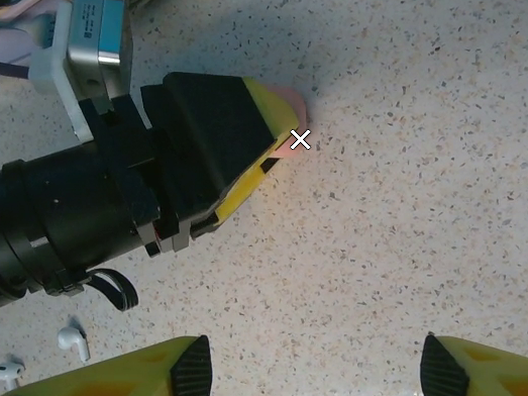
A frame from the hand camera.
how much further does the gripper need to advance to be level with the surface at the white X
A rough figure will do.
roughly 16 centimetres
